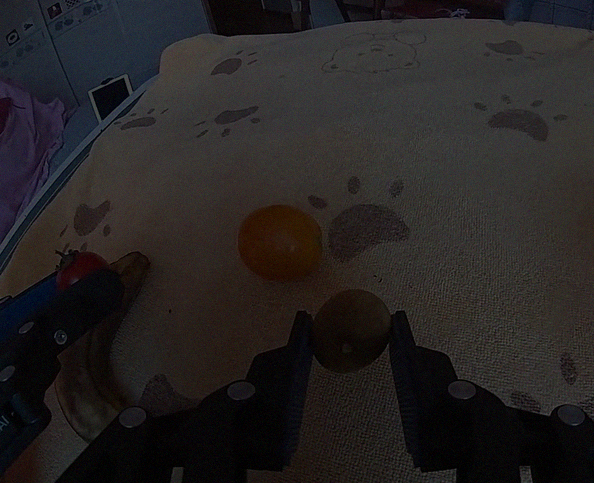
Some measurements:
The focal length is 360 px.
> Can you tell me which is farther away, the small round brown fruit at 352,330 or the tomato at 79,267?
the tomato
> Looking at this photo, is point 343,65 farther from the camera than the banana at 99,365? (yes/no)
yes
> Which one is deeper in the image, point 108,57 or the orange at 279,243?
point 108,57
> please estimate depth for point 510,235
roughly 6.5 inches
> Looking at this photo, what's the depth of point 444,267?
roughly 6.6 inches
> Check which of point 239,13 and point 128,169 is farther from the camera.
point 239,13
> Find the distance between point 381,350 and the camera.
roughly 4.4 inches
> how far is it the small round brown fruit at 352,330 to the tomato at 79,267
roughly 4.5 inches
